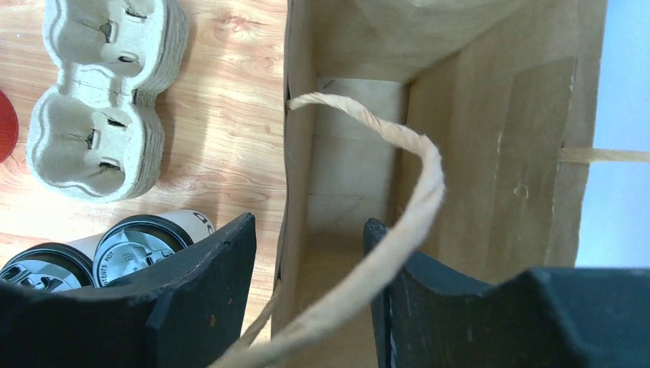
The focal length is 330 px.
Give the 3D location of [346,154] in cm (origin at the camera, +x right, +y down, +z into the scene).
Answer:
(2.9, -3.3, 39.2)

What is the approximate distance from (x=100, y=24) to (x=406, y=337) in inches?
15.27

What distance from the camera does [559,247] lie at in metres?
0.135

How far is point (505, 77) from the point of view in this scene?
0.176 metres

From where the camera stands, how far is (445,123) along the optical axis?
0.260 metres

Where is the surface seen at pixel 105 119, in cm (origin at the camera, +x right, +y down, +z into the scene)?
(-22.5, -6.5, 33.9)

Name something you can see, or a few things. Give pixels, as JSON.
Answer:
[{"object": "twisted handle", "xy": [430, 180]}]

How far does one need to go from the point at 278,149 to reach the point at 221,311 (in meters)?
0.297

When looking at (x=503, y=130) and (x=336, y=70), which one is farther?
(x=336, y=70)

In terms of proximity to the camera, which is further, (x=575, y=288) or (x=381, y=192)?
(x=381, y=192)

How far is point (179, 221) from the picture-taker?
307 mm

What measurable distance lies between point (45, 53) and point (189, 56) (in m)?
0.161

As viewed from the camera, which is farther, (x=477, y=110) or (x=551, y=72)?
(x=477, y=110)

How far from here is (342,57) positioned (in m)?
0.305

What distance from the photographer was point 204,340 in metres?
0.088

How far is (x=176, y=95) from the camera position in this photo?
0.378 metres

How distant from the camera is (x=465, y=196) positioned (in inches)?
8.46

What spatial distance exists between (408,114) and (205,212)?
265 mm
